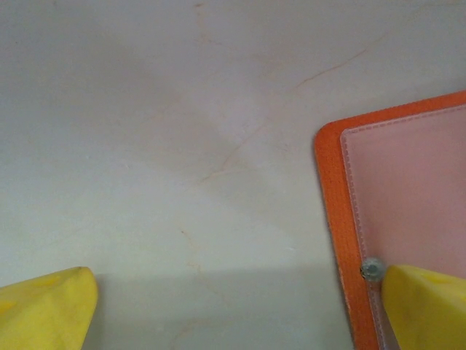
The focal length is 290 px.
I want to touch the snap. How should I move, in my own frame? I need it in millimeters.
right by 46 mm / up by 0 mm / forward by 5 mm
